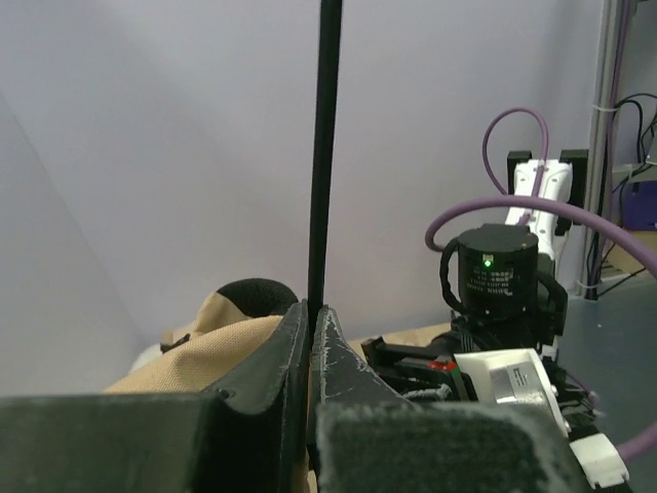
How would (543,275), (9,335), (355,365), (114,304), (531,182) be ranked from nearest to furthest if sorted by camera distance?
(355,365) < (543,275) < (531,182) < (9,335) < (114,304)

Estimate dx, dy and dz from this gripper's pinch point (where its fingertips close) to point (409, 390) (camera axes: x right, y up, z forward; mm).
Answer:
(56, -67, 111)

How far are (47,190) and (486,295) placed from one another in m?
0.802

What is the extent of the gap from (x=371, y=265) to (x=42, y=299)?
24.29 inches

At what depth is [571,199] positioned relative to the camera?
1.648 ft

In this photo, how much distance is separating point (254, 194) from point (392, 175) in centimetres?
27.3

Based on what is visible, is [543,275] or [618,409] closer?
[543,275]

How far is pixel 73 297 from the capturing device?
0.755m

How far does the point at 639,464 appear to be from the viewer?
574mm

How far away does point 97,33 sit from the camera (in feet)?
2.087

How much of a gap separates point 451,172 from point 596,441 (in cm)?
62.4

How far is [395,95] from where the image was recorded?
70.0cm

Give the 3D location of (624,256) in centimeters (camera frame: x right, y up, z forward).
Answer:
(66.9, -1.5, 91.4)

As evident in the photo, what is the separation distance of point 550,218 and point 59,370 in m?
0.795

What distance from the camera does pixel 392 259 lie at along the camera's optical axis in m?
0.870

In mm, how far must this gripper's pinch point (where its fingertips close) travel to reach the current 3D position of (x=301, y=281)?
747

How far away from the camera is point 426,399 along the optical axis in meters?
0.242

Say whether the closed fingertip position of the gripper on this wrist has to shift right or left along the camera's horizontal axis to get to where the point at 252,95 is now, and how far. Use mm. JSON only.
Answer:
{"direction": "left", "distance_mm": 136}

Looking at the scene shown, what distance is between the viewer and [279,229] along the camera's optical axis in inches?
32.49

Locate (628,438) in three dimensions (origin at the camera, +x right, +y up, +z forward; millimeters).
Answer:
(452, -290, 609)

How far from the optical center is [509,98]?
0.712m

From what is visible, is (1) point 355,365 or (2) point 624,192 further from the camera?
(2) point 624,192

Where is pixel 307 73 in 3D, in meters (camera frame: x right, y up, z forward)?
(-0.047, 0.300, 0.678)

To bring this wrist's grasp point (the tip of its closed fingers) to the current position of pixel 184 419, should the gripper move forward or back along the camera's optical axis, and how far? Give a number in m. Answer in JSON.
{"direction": "back", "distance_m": 0.116}

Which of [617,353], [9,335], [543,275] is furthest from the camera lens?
[617,353]

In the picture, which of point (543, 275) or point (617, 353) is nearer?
point (543, 275)

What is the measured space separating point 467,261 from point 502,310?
0.043 metres
